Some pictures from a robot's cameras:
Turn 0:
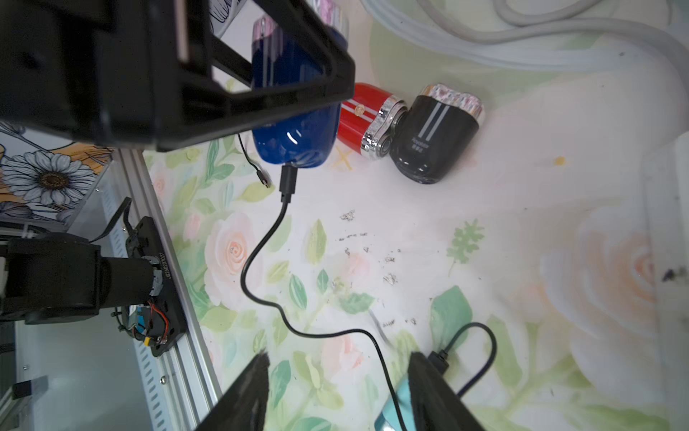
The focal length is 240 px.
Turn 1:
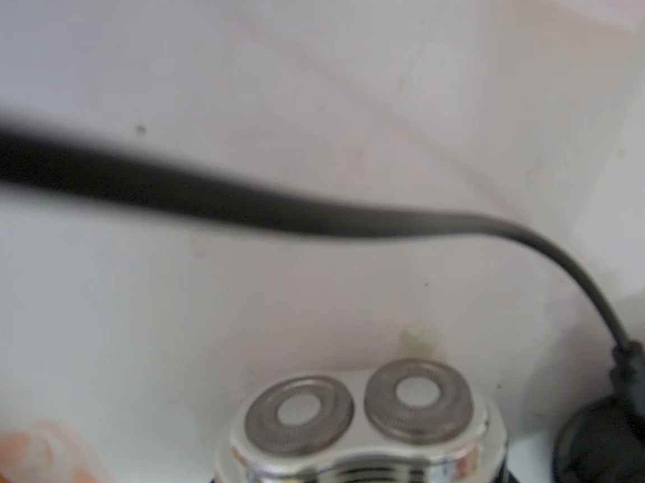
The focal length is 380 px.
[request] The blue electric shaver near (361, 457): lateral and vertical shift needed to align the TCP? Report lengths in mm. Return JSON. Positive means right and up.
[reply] {"right_mm": -1, "up_mm": 32}
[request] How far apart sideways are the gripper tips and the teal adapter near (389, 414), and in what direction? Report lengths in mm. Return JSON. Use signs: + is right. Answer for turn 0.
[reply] {"right_mm": 42}
